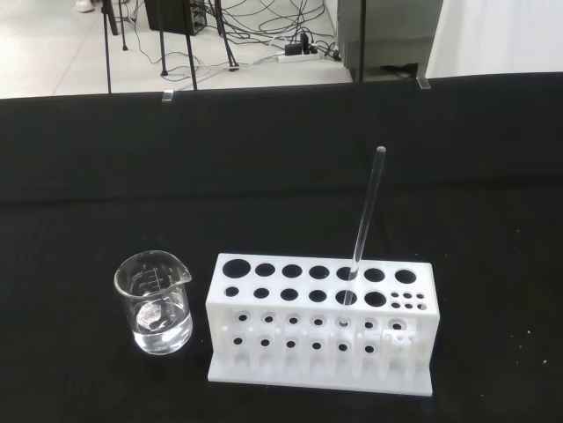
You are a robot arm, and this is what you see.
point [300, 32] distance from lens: 2.99 m
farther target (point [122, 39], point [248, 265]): Point [122, 39]
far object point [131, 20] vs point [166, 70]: Point [131, 20]
